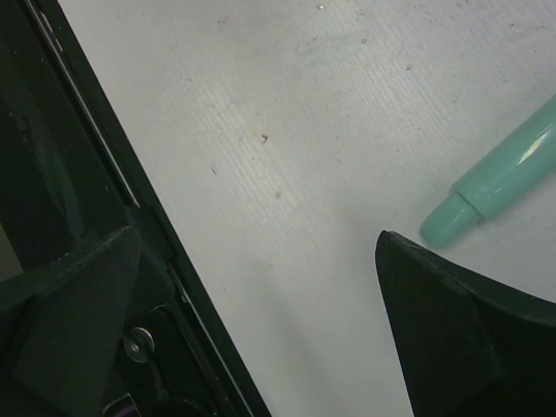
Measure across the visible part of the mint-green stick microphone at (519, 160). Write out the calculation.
Real size ≈ 3.0 cm
Opposite edges: (503, 141), (537, 181)
Size in pixels = √((537 − 503)² + (181 − 141)²) = 52 px
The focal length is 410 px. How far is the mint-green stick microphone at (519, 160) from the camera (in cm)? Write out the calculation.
Distance = focal length × real size ÷ size in pixels = 410 × 3.0 ÷ 52 = 23.7 cm
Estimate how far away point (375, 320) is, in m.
0.293
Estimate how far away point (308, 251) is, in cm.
30.7
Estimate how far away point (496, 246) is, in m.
0.268
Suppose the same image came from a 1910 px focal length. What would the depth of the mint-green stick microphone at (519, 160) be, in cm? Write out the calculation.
Distance = focal length × real size ÷ size in pixels = 1910 × 3.0 ÷ 52 = 110.2 cm
